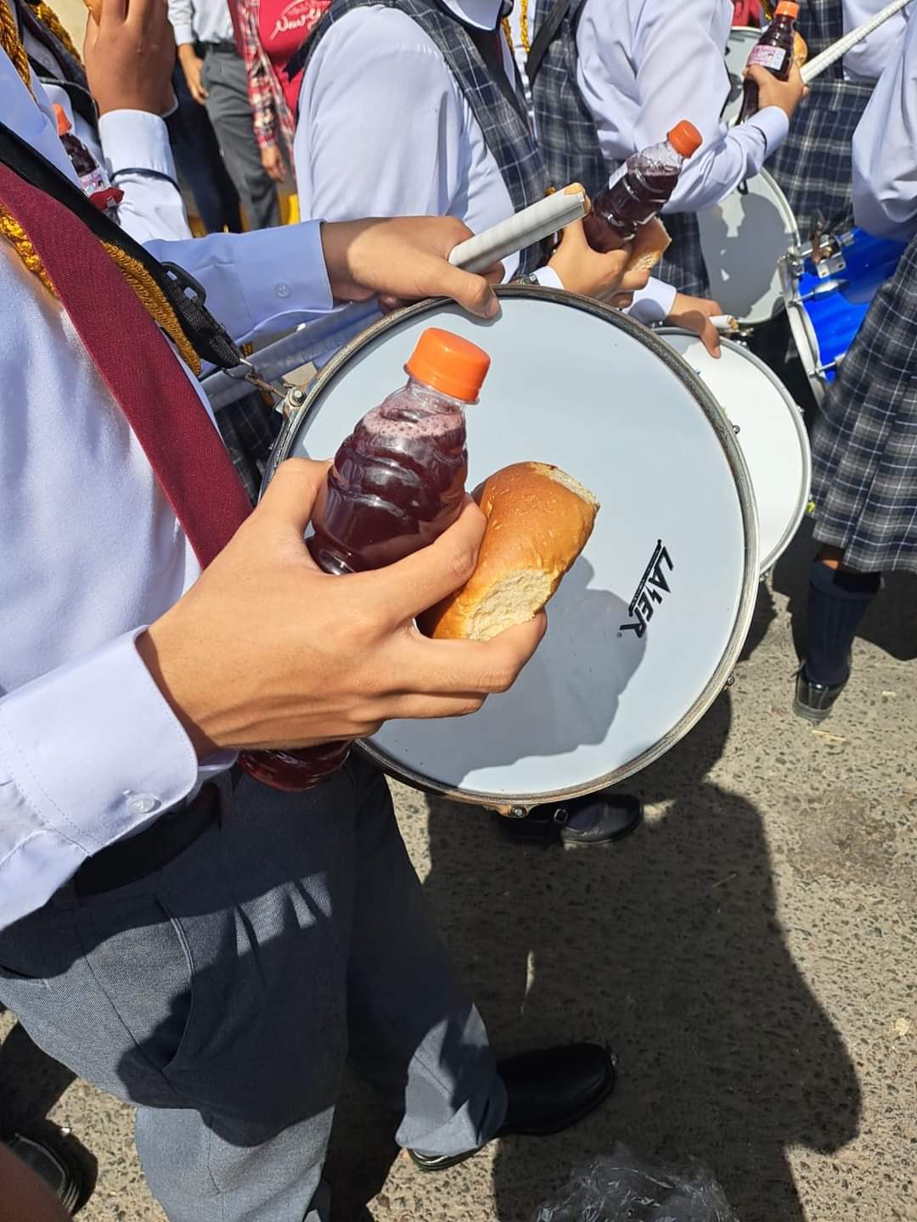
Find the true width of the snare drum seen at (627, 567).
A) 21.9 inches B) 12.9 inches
B) 12.9 inches
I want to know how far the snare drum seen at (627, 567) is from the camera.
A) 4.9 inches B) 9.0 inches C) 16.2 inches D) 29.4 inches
D) 29.4 inches
